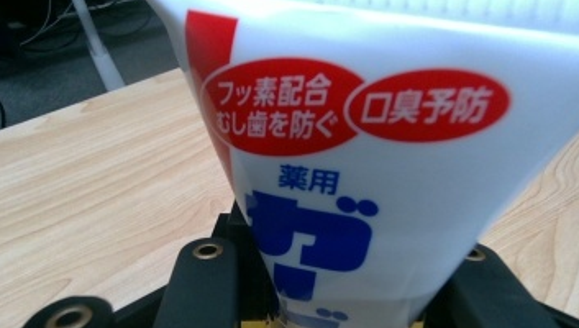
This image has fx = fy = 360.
Find the depth of point (535, 246). Measure in centimeters. Reply in plain English.
=> I'd estimate 25.2 centimeters.
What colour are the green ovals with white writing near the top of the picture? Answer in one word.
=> Red
What is the distance between the camera and the white toothpaste tube seen at (345, 161) (centimeters)? Reply in plain English.
=> Around 5.0 centimeters.
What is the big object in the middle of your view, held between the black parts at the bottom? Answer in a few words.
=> A tube of toothpaste
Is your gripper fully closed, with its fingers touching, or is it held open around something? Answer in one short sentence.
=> It is held open around something, with its fingers on either side.
How far does point (512, 215) lie from the point of view of this shot (centimeters)? Reply in plain English.
=> It's roughly 26.9 centimeters from the lens.
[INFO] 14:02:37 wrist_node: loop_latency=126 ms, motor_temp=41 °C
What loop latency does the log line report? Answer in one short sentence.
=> The log line reports a loop latency of 126 ms.
